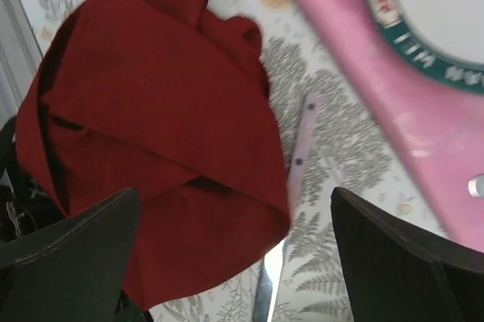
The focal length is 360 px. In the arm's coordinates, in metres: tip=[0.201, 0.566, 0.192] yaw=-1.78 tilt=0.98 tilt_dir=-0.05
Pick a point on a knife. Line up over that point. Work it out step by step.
Knife: pixel (271, 264)
Spot straight below the gripper: (275, 190)
Error right in the image ≈ -0.008 m
Error up in the image ≈ -0.064 m
Image right, in the arm's axes = (cos(yaw), sin(yaw)) = (cos(-1.78), sin(-1.78)) = (-0.208, -0.978)
Image up, in the arm's axes = (-sin(yaw), cos(yaw)) = (0.978, -0.208)
Move = error right * image right + error up * image up = -0.008 * (-0.208, -0.978) + (-0.064) * (0.978, -0.208) = (-0.061, 0.021) m
Goal = tip + move = (0.201, 0.566) + (-0.061, 0.021) = (0.140, 0.587) m
Length of the move = sqrt((-0.061)^2 + 0.021^2) = 0.065 m
Lined up before the move (within 0.02 m)? 0.065 >= 0.02, so no
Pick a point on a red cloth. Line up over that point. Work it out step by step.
Red cloth: pixel (147, 98)
Spot straight below the gripper: (275, 190)
Error right in the image ≈ -0.089 m
Error up in the image ≈ 0.068 m
Image right, in the arm's axes = (cos(yaw), sin(yaw)) = (cos(-1.78), sin(-1.78)) = (-0.208, -0.978)
Image up, in the arm's axes = (-sin(yaw), cos(yaw)) = (0.978, -0.208)
Move = error right * image right + error up * image up = -0.089 * (-0.208, -0.978) + 0.068 * (0.978, -0.208) = (0.085, 0.073) m
Goal = tip + move = (0.201, 0.566) + (0.085, 0.073) = (0.286, 0.639) m
Length of the move = sqrt(0.085^2 + 0.073^2) = 0.112 m
Lined up before the move (within 0.02 m)? 0.112 >= 0.02, so no
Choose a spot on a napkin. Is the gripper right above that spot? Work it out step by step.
Napkin: pixel (451, 136)
Spot straight below the gripper: (275, 190)
Error right in the image ≈ 0.133 m
Error up in the image ≈ 0.041 m
Image right, in the arm's axes = (cos(yaw), sin(yaw)) = (cos(-1.78), sin(-1.78)) = (-0.208, -0.978)
Image up, in the arm's axes = (-sin(yaw), cos(yaw)) = (0.978, -0.208)
Move = error right * image right + error up * image up = 0.133 * (-0.208, -0.978) + 0.041 * (0.978, -0.208) = (0.012, -0.139) m
Goal = tip + move = (0.201, 0.566) + (0.012, -0.139) = (0.213, 0.427) m
Length of the move = sqrt(0.012^2 + (-0.139)^2) = 0.140 m
Lined up (within 0.02 m)? 0.140 >= 0.02, so no
